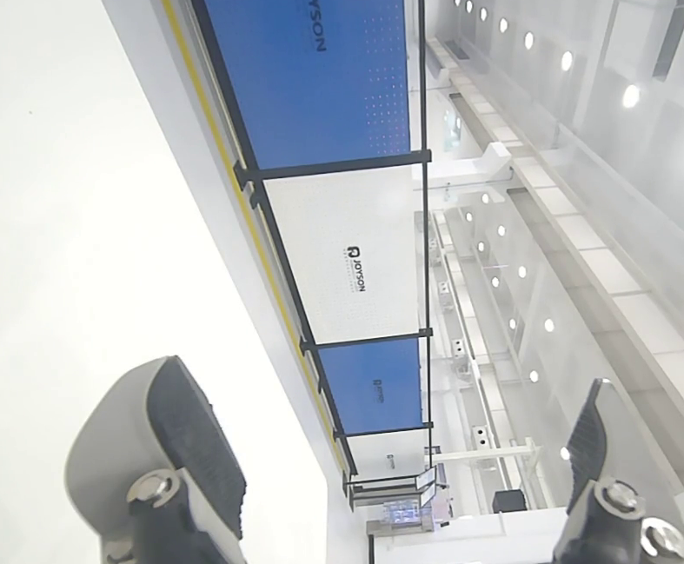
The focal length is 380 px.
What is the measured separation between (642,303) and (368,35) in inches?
114.44

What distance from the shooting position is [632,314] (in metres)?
2.838

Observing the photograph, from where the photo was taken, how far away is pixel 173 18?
1.773 m

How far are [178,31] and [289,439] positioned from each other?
5.686 ft

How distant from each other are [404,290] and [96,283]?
180.7cm

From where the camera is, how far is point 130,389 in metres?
0.090

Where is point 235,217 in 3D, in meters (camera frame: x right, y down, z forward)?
(-0.507, -0.291, 2.049)

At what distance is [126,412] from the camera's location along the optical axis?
0.086 metres

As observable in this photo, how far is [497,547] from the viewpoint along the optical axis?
2.650 m

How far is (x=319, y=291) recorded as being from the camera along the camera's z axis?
207.7cm

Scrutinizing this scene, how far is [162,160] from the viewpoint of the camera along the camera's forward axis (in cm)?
38.3

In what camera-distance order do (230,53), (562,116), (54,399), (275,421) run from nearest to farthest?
(54,399), (275,421), (230,53), (562,116)

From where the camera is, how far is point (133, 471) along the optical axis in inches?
3.13

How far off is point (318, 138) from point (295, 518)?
4.734 feet

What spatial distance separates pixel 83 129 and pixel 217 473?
0.898ft

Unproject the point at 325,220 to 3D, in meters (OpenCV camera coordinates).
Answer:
(-0.060, -0.263, 1.869)

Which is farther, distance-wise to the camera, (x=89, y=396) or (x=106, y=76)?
(x=106, y=76)

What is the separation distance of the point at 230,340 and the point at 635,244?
3.891 m

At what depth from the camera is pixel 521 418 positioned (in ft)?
13.429

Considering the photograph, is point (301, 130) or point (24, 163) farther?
point (301, 130)

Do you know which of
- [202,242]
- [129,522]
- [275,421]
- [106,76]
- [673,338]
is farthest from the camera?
[673,338]

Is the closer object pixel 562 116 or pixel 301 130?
pixel 301 130

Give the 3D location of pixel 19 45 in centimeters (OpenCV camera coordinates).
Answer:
(-17.0, -12.2, 24.8)
